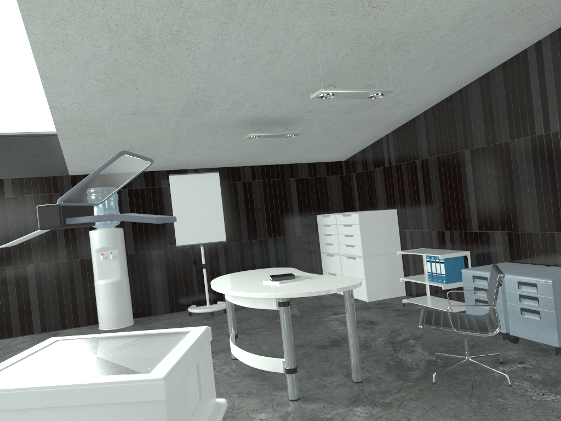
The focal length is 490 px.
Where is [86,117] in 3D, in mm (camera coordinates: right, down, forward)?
(-1801, -864, 4519)

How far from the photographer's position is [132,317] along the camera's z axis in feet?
20.4

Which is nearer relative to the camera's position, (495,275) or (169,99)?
(495,275)

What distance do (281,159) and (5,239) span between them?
12.3 feet

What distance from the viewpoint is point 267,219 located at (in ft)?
23.8

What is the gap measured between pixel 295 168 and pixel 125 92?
12.1 feet

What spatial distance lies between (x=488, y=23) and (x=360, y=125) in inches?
90.8

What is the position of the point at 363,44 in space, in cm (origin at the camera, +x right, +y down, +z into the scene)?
(66, -132, 387)

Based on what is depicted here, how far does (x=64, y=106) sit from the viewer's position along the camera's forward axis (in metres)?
4.21

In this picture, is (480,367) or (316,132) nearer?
(480,367)

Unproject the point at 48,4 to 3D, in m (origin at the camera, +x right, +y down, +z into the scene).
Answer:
(-1.35, -1.19, 2.82)

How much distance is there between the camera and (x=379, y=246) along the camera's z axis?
6.38 meters

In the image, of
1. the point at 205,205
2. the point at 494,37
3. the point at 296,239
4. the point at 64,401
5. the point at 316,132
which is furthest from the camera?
the point at 296,239

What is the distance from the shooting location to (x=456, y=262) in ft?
17.2

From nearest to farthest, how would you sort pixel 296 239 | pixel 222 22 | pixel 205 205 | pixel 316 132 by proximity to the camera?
pixel 222 22 < pixel 316 132 < pixel 205 205 < pixel 296 239

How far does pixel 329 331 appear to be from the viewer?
5.02 metres

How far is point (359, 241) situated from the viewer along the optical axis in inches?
249

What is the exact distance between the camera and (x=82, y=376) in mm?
1205

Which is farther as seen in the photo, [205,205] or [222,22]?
[205,205]

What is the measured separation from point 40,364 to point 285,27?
2810 mm

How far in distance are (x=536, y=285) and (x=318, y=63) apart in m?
2.50

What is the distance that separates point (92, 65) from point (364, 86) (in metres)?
2.49

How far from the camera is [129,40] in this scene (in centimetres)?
333
